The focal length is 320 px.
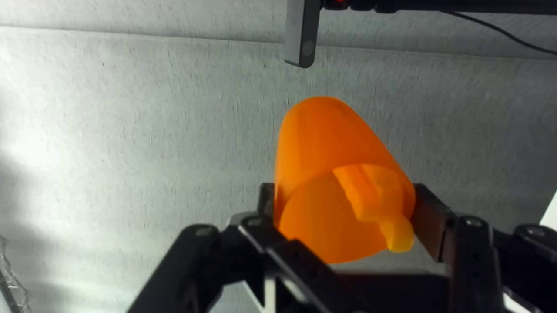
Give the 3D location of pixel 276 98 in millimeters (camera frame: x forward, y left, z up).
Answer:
(880, 8, 163)

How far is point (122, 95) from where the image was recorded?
935 millimetres

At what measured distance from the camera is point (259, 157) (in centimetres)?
95.9

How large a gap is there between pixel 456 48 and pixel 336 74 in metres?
0.281

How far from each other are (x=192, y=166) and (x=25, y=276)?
1.036 metres

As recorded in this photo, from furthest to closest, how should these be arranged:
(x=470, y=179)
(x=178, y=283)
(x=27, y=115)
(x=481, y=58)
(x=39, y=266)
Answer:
(x=39, y=266) → (x=27, y=115) → (x=470, y=179) → (x=481, y=58) → (x=178, y=283)

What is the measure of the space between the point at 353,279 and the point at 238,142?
2.855 feet

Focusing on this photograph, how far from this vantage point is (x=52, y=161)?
1.072 metres

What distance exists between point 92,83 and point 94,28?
0.155 metres

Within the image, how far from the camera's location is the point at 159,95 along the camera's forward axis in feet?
3.017

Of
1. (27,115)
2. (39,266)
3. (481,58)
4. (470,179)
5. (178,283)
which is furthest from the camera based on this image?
(39,266)

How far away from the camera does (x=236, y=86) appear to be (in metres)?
0.882

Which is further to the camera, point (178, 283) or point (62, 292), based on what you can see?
point (62, 292)

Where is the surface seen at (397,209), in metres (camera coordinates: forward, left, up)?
(0.156, -0.057, -0.026)

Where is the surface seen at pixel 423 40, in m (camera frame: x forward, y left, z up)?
(0.752, -0.338, 0.275)

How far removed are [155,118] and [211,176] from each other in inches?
9.45

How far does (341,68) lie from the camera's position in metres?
0.821

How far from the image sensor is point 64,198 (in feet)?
3.708

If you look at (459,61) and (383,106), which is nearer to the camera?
(459,61)

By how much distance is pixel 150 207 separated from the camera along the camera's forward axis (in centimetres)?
108.4

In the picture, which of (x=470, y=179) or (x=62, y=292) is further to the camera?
(x=62, y=292)

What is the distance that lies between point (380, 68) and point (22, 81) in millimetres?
1048

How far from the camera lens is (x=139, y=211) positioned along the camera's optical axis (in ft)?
3.613
